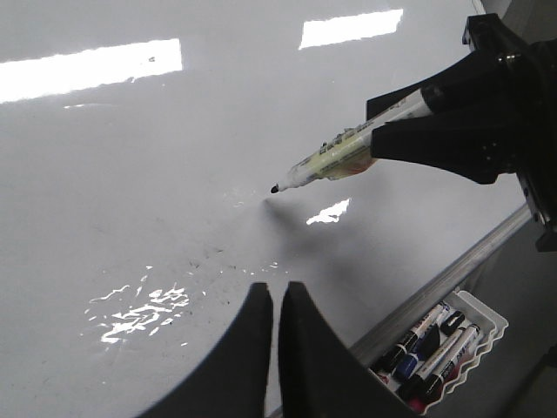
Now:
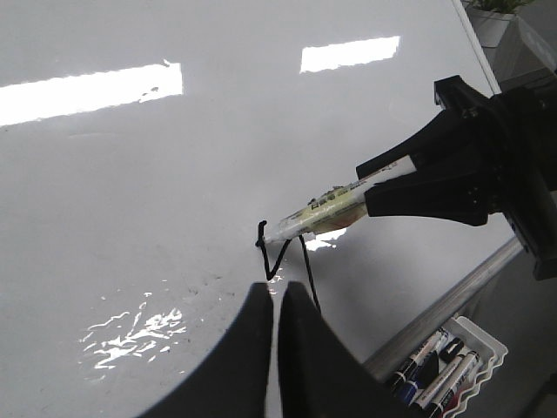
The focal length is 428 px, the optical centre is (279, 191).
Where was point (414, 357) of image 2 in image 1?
[415, 330]
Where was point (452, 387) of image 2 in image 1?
[453, 358]
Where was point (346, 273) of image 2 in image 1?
[348, 246]
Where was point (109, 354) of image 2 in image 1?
[111, 327]
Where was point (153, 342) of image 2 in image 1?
[155, 315]
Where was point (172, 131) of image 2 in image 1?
[170, 104]
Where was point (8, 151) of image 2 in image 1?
[2, 124]
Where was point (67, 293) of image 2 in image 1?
[67, 266]
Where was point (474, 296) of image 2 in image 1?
[476, 270]
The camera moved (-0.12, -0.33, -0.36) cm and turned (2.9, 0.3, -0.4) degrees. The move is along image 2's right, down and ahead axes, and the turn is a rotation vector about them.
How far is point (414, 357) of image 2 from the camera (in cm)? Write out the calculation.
Same point in image 1: (415, 330)
Lens distortion: small
Corrected for the turn = (415, 330) rotated by (-2.9, -0.3, 0.4) degrees = (414, 355)
Shift in y = 355 - 357 = -2 px, too small to triangulate
Depth by eye ≈ 52.7 cm
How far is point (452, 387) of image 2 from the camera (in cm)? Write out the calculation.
Same point in image 1: (453, 358)
Lens distortion: small
Corrected for the turn = (453, 358) rotated by (-2.9, -0.3, 0.4) degrees = (453, 384)
Shift in y = 384 - 387 = -3 px, too small to triangulate
Depth by eye ≈ 50.5 cm
